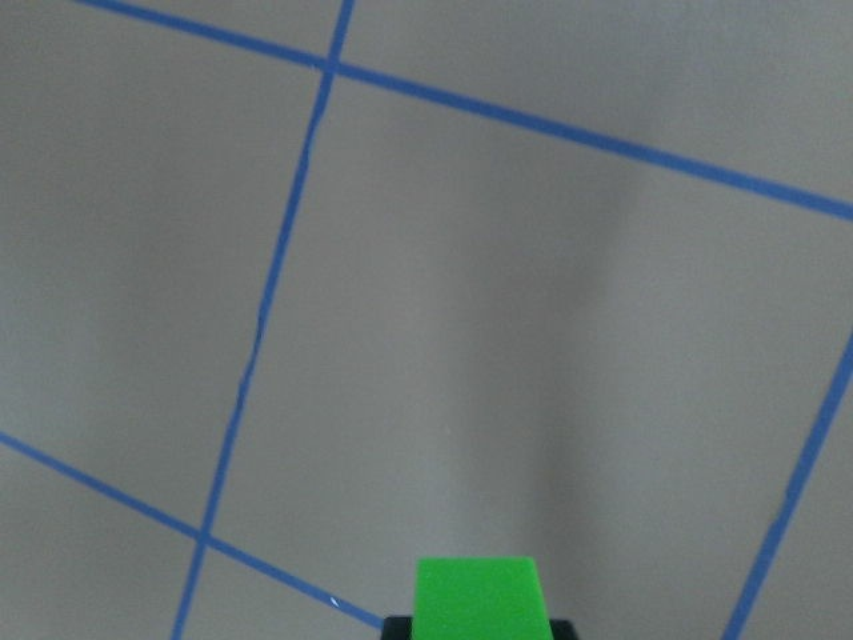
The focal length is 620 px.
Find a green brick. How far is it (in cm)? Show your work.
Pixel: (469, 599)
Endpoints: (415, 598), (543, 598)
Size in the image = 543 − 415 = 128 px
Real size ≈ 3.0 cm
Distance from the camera = focal length × real size ÷ size in the image = 620 × 3.0 ÷ 128 = 14.5 cm
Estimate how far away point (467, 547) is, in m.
0.467
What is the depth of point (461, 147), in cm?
44.3
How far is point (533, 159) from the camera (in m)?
0.432
